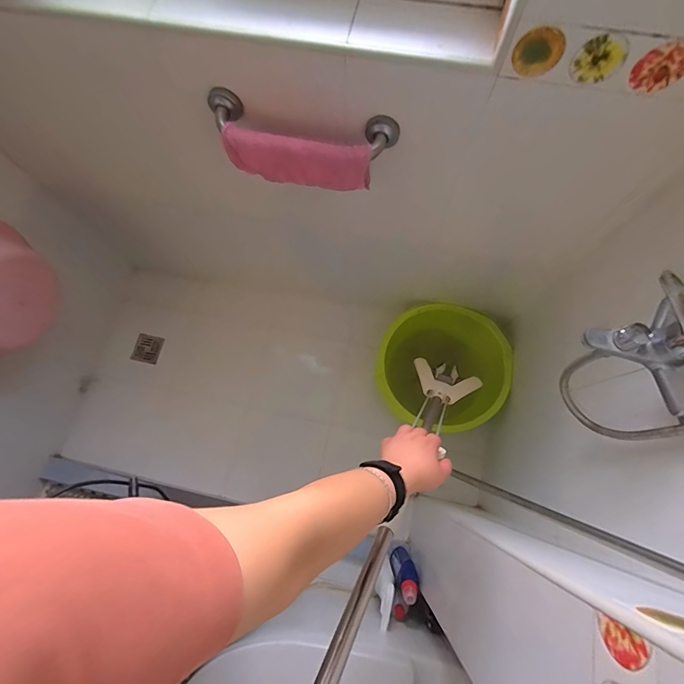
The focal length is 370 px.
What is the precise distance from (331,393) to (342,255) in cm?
52.0

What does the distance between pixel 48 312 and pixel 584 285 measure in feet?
4.59

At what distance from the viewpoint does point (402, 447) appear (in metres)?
0.51

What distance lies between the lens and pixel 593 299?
3.077 ft

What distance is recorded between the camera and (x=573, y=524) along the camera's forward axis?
1.908ft

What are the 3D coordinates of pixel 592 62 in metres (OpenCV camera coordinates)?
(0.322, -0.359, 0.483)

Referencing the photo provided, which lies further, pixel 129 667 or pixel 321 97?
pixel 321 97

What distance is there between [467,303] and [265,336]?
77.3cm

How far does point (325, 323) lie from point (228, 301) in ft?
1.39

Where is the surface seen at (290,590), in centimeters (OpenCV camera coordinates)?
(-3.7, 18.0, 27.1)

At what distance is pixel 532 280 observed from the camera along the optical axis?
1.04 metres

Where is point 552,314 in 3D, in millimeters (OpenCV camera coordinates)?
(602, -78, 1070)

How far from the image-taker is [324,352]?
146.9cm

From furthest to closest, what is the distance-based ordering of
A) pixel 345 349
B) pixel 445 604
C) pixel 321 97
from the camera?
pixel 345 349, pixel 445 604, pixel 321 97

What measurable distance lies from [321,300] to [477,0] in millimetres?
1019

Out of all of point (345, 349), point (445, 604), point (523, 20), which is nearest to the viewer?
point (523, 20)

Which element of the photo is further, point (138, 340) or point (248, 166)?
point (138, 340)

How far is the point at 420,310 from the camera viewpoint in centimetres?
127.5

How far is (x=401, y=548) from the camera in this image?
1164 mm

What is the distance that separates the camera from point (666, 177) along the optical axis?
0.63 metres

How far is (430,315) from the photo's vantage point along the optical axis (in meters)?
1.27

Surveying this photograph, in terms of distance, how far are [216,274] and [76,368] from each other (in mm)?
636
